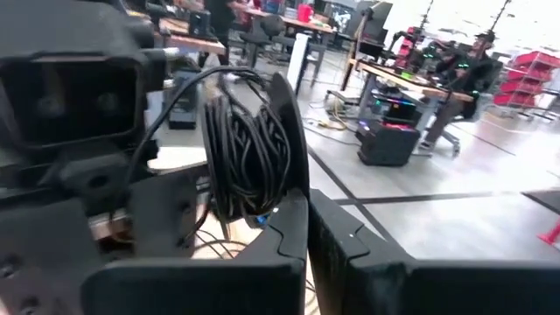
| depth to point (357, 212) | 1.96 m |
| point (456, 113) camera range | 2.94 m |
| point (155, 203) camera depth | 0.13 m |
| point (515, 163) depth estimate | 3.63 m |
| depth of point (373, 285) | 0.05 m |
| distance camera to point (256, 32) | 4.11 m |
